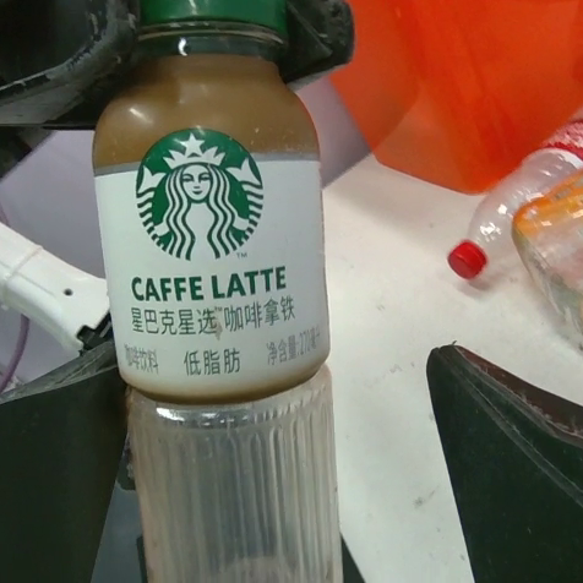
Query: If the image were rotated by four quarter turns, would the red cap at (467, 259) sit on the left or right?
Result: right
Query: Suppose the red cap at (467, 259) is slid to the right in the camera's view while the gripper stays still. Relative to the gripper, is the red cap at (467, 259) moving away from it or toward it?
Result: away from it
